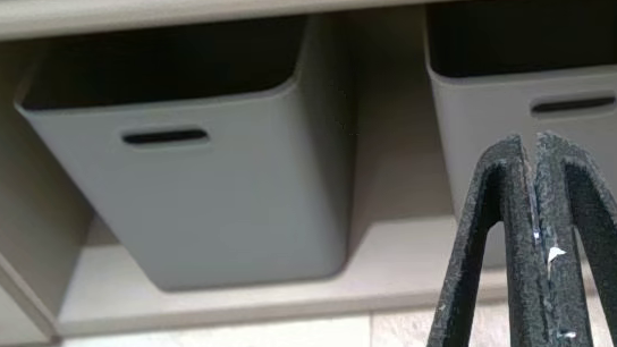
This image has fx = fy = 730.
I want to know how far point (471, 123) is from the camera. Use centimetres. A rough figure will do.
Around 65 centimetres.
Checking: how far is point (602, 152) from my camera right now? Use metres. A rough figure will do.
Around 0.67 metres.
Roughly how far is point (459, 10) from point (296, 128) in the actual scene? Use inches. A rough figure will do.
Around 11 inches.
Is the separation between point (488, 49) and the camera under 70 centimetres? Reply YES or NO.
NO.
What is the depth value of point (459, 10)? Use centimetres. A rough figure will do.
Around 83 centimetres.
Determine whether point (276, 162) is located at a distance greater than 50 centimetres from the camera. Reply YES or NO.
YES.
